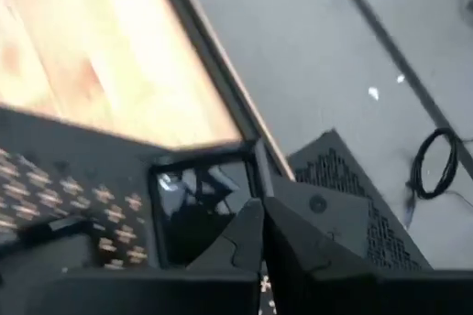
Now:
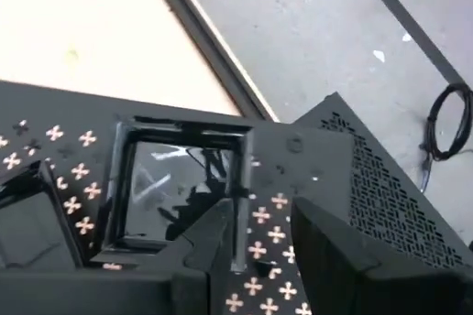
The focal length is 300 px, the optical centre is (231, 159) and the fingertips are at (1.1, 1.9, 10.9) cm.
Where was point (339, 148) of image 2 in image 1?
[357, 212]
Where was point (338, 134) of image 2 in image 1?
[355, 198]
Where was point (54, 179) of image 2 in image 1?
[90, 219]
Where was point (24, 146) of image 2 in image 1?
[63, 184]
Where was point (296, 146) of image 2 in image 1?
[319, 207]
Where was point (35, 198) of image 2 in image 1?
[71, 237]
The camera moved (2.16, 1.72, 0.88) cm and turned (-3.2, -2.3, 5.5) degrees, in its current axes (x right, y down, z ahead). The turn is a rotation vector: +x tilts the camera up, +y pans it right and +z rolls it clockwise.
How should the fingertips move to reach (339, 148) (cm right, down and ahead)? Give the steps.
In image 1: (357, 212)
Lens distortion: small
With the camera's turn undone = (357, 212) rotated by (3.2, 2.3, -5.5) degrees = (374, 183)
Disparity in x = 374 - 339 = 35 px
Pixels from centre = 374 - 231 = 143 px
Depth = (focal length * move right - pixels from centre * move ahead) / disparity = (300 * 2.16 - 143 * 0.88) / 35 = (648 - 125.84) / 35 = 522.16 / 35 = 14.9 cm
Right of the camera = (x - centre x) * depth / focal length = (339 - 231) * 14.9 / 300 = 5.4 cm
Down from the camera = (y - centre y) * depth / focal length = (148 - 159) * 14.9 / 300 = -0.5 cm
Offset = (right, down, depth) - fingertips = (5.4, -0.5, 14.9) - (1.1, 1.9, 10.9) = (4.3, -2.4, 4.0) cm
Between the fingers? no
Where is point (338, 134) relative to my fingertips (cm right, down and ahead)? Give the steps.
In image 1: (355, 198)
Lens distortion: small
With the camera's turn undone = (355, 198) rotated by (3.2, 2.3, -5.5) degrees = (371, 169)
Disparity in y = 169 - 134 = 35 px
Pixels from centre = 169 - 159 = 10 px
Depth = (focal length * move down - pixels from centre * move ahead) / disparity = (300 * 1.72 - 10 * 0.88) / 35 = (516 - 8.8) / 35 = 507.2 / 35 = 14.5 cm
Right of the camera = (x - centre x) * depth / focal length = (338 - 231) * 14.5 / 300 = 5.2 cm
Down from the camera = (y - centre y) * depth / focal length = (134 - 159) * 14.5 / 300 = -1.2 cm
Offset = (right, down, depth) - fingertips = (5.2, -1.2, 14.5) - (1.1, 1.9, 10.9) = (4.1, -3.1, 3.6) cm
Between the fingers? no
